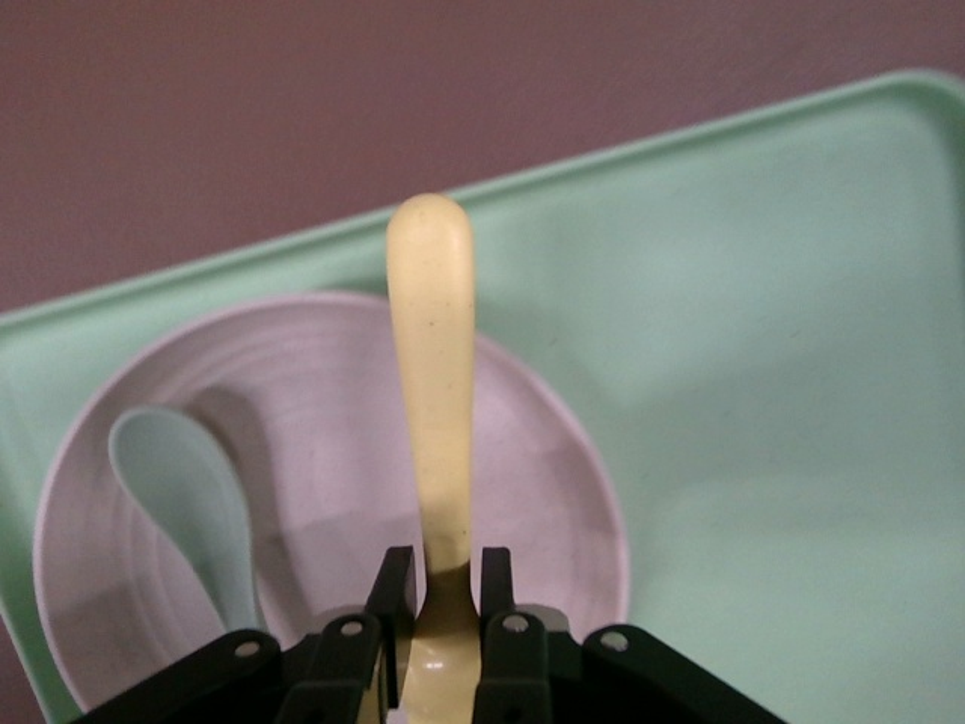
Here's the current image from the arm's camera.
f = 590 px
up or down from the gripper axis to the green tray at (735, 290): up
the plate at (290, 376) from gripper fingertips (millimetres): 90
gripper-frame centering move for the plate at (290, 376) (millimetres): left by 58, then up by 50
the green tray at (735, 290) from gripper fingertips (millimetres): 136
